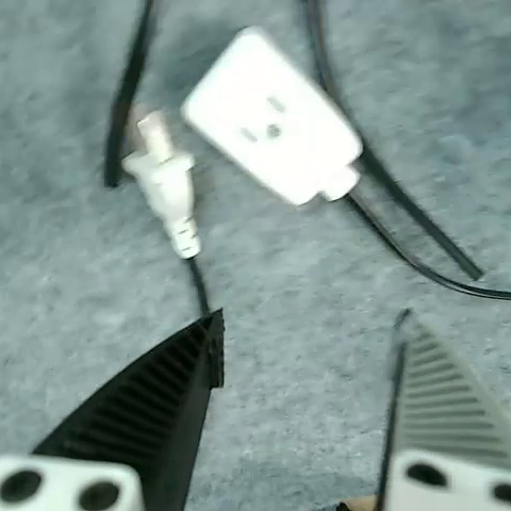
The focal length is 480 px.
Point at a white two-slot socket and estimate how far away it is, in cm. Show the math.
Pixel: (254, 106)
Opposite edges: (212, 65), (350, 189)
Apparent size = √((350 - 212)² + (189 - 65)²) = 186 px
Real size ≈ 5.7 cm
Depth = focal length × real size / apparent size = 480 × 5.7 / 186 = 14.7 cm
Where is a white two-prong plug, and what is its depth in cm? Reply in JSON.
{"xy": [160, 167], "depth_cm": 15.7}
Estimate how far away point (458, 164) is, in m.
0.168
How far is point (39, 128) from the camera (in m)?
0.160
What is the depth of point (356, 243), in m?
0.183
